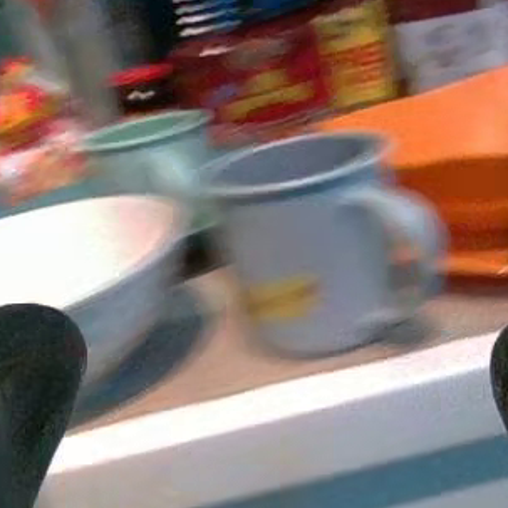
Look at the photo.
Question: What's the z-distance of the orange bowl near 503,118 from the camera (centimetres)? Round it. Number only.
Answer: 43

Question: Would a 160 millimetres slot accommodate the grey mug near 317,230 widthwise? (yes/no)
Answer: Yes.

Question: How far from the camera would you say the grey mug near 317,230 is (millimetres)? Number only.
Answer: 262

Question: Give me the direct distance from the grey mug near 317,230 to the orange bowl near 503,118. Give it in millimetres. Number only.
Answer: 228

